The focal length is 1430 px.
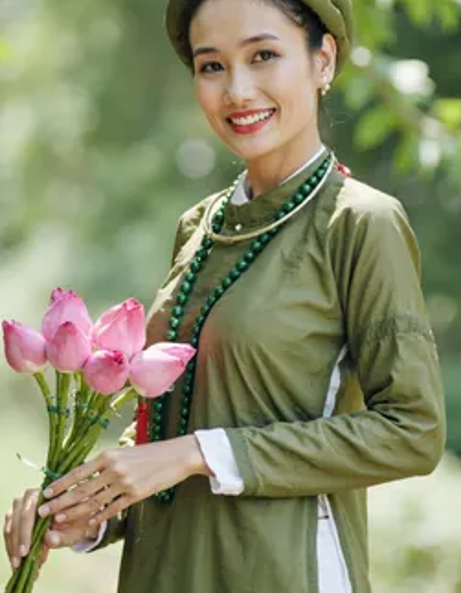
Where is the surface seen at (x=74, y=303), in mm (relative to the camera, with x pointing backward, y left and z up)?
(-2056, 225, -11)

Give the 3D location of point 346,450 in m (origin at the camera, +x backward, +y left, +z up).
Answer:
(-2.08, -0.17, -0.23)

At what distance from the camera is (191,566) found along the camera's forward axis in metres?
2.16

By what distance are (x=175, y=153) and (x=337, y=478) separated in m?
11.7

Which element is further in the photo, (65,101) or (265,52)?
(65,101)

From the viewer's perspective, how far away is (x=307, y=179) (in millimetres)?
2257

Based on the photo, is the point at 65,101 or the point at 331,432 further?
the point at 65,101

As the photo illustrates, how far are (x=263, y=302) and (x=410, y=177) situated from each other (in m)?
11.0

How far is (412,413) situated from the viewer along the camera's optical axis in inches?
82.3

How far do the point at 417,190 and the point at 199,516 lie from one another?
10897 millimetres

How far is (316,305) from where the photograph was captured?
216cm

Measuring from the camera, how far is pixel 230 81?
2.18 meters

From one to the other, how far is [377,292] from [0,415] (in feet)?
40.8

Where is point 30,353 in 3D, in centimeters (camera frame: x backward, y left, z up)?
(-204, 29, -8)

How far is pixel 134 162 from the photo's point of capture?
13.8 meters

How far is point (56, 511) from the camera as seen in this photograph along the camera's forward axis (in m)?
2.06

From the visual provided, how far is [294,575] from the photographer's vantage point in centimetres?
212

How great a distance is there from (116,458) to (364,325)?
16.7 inches

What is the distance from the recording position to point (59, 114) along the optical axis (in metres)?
15.3

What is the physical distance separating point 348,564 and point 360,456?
208 millimetres

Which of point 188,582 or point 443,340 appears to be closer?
point 188,582
